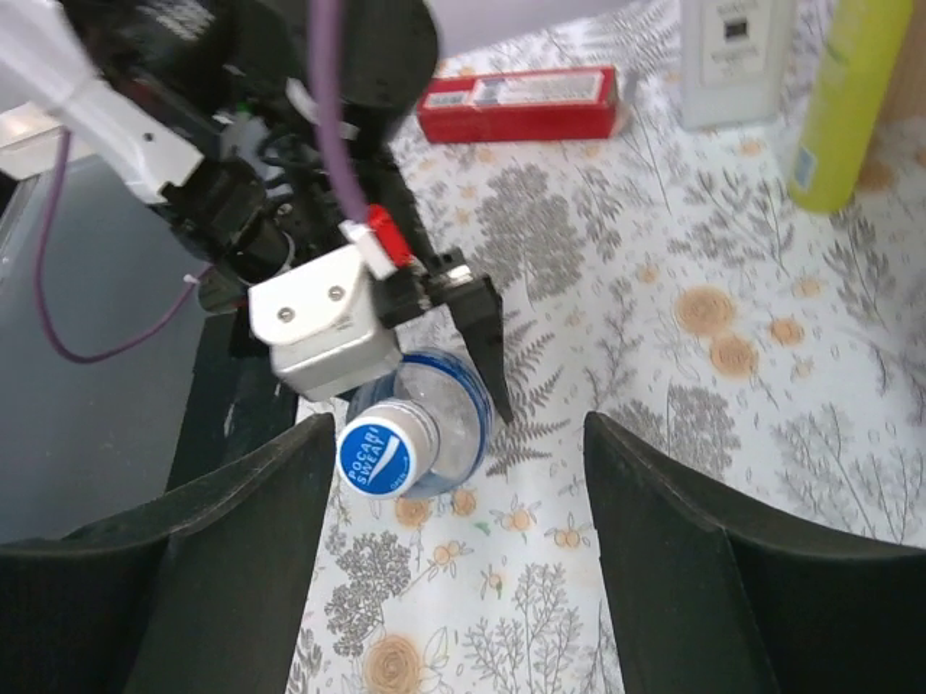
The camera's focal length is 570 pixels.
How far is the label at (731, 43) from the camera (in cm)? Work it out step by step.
Real span ≈ 4.6 cm
Edge pixels: (702, 43), (769, 43)
Apparent span = 769 − 702 = 67 px
Depth = focal length × real span ÷ apparent span = 570 × 4.6 ÷ 67 = 39.1 cm
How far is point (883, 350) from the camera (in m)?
0.359
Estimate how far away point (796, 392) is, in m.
0.365
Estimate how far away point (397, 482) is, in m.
0.187
